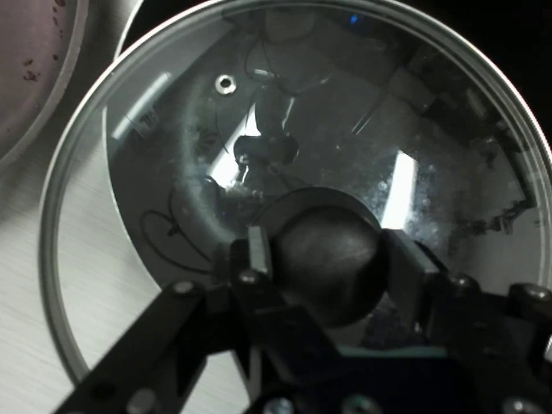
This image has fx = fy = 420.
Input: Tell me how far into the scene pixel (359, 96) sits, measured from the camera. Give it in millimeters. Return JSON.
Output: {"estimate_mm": 222}
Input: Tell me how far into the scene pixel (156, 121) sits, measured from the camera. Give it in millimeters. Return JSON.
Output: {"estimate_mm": 219}
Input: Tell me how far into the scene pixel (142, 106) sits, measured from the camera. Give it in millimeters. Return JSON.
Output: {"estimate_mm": 215}
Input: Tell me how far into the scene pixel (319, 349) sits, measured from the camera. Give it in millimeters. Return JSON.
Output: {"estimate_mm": 91}
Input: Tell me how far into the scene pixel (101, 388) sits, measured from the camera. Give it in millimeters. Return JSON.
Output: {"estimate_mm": 83}
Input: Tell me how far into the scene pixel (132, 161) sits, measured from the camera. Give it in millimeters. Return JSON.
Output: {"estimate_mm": 224}
